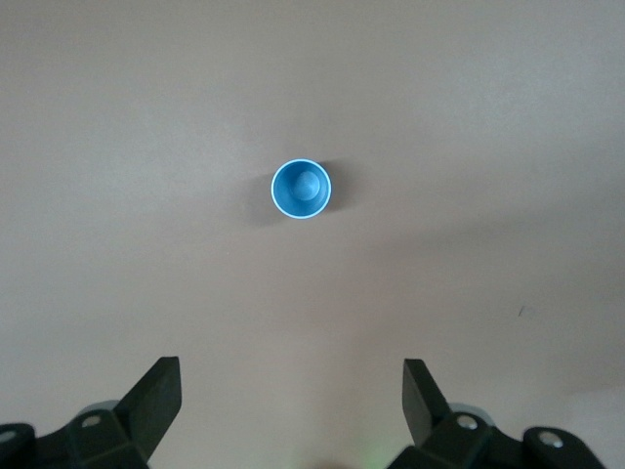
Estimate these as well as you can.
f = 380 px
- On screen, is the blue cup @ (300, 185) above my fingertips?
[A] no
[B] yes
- B
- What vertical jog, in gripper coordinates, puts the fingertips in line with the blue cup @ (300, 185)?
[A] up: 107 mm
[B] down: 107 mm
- A
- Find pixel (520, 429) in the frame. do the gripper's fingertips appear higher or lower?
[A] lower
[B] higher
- B
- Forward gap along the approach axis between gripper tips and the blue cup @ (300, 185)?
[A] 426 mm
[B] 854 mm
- A
